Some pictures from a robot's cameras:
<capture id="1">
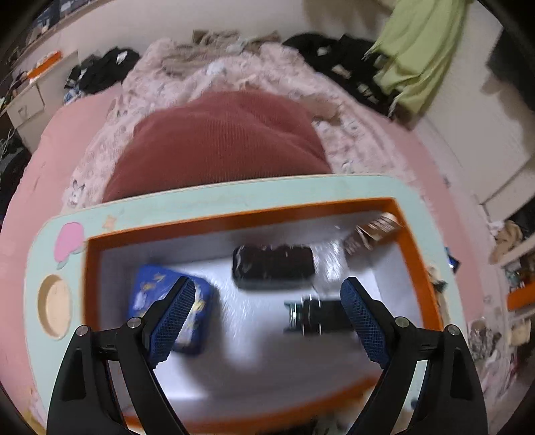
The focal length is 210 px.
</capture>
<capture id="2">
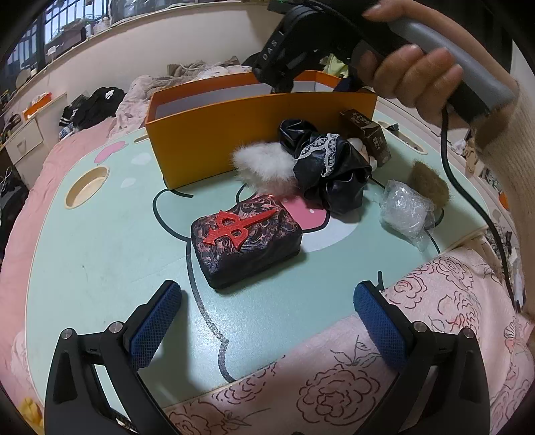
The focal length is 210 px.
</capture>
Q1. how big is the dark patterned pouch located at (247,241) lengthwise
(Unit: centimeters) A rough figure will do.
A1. 6 cm

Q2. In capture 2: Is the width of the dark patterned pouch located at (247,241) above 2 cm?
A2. yes

